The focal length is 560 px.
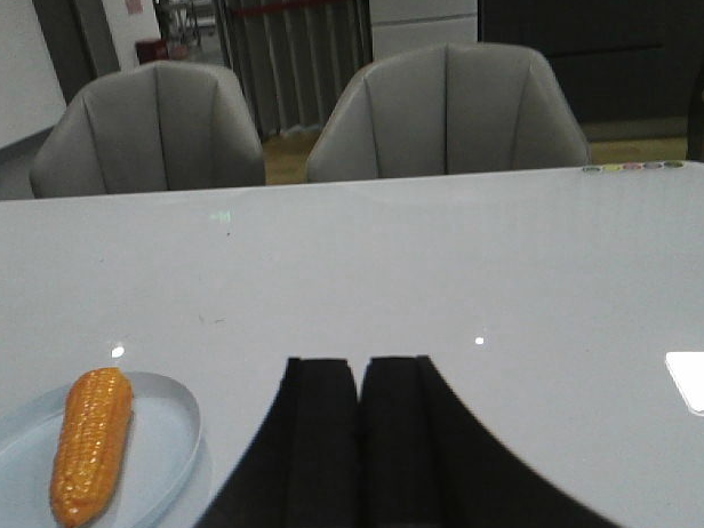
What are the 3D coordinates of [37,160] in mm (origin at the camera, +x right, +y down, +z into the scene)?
(-629, -207, 1128)

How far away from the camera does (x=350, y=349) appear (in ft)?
1.664

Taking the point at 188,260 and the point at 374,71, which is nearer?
the point at 188,260

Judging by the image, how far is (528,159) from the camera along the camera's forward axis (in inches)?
36.92

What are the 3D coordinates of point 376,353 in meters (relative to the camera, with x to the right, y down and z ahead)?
(0.022, 0.079, 0.497)

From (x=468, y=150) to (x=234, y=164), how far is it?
0.452 metres

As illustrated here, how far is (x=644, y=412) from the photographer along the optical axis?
40.8cm

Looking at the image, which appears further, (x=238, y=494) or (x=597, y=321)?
(x=597, y=321)

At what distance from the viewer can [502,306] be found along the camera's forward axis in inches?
21.29

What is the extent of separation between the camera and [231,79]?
114.4 cm

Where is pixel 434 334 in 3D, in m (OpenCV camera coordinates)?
(0.075, 0.064, 0.513)

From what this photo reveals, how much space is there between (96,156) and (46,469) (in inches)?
35.92

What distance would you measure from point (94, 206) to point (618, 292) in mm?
771

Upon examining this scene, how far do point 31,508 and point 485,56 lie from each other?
2.915ft

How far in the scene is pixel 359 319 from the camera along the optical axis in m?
0.546

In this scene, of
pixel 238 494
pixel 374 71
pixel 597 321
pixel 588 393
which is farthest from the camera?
pixel 374 71

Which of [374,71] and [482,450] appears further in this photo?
[374,71]

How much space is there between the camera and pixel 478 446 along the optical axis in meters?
0.083

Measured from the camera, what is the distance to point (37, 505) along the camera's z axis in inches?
15.35

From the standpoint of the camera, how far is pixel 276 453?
0.084m

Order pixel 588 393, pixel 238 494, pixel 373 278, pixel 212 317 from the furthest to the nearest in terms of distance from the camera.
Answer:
pixel 373 278
pixel 212 317
pixel 588 393
pixel 238 494

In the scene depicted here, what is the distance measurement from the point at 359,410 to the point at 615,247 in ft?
1.949

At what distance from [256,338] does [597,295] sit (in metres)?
0.327
